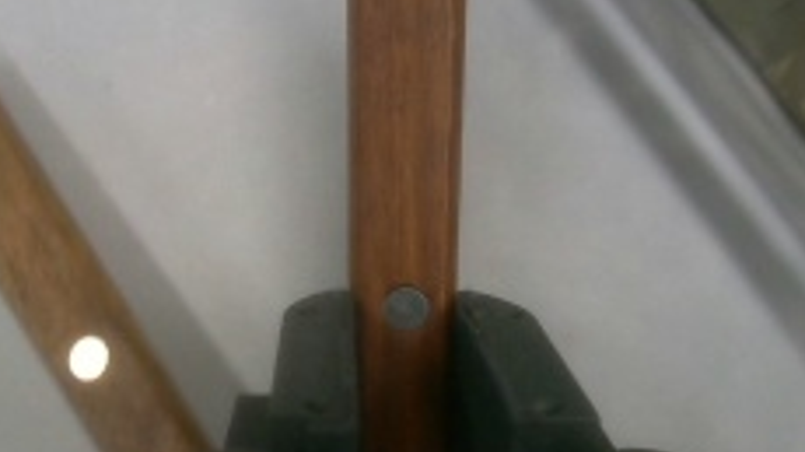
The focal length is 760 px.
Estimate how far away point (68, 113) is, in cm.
13.6
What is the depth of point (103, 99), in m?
0.14
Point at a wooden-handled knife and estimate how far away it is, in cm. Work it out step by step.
Location: (404, 106)
Opposite edges: (358, 301), (453, 301)
Size in the image = 453 - 358 = 95 px
Physical size: about 1.1 cm
Depth = focal length * physical size / size in the image = 760 * 1.1 / 95 = 8.8 cm
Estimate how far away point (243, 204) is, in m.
0.13
